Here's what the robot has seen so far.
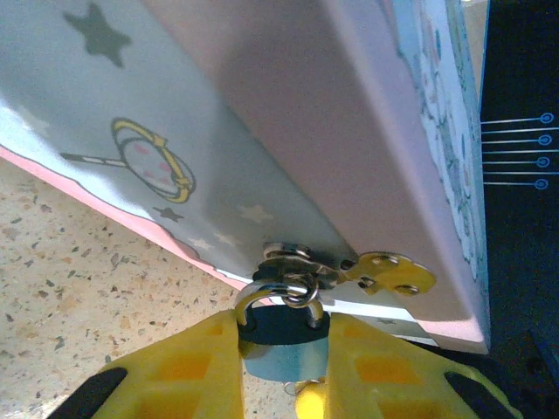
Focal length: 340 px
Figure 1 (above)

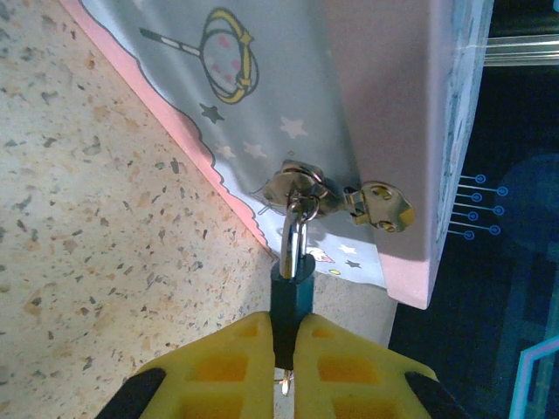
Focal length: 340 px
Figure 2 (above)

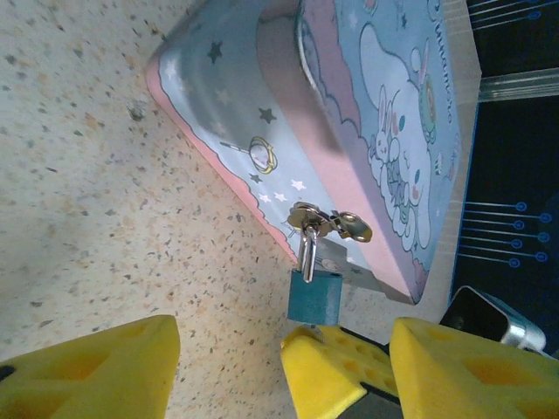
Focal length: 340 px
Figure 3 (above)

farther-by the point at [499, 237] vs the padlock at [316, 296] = 502 mm
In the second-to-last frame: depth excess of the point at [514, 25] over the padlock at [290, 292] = 527 mm
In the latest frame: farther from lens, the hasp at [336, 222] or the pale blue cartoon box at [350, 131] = the hasp
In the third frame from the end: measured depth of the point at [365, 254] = 71 mm
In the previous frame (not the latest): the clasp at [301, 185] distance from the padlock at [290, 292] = 27 mm
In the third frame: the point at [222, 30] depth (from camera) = 102 mm
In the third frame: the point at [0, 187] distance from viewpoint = 100 mm
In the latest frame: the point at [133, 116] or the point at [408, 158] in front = the point at [133, 116]
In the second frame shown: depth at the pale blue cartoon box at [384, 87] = 54 mm
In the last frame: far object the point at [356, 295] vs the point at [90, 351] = the point at [356, 295]
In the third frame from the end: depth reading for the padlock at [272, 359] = 86 mm
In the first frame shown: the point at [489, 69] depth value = 621 mm
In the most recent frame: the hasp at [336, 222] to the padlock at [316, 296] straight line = 39 mm
